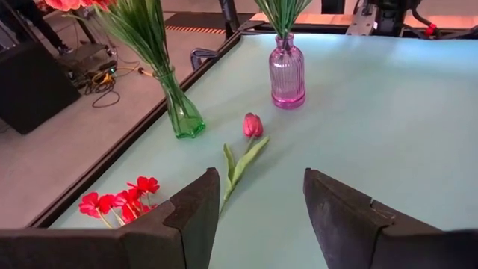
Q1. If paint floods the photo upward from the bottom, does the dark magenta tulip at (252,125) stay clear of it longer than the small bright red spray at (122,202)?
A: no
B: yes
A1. B: yes

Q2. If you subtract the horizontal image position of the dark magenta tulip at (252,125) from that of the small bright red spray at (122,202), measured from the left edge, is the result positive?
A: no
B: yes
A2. A: no

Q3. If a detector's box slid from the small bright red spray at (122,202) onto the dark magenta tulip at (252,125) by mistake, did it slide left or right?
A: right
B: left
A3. A: right

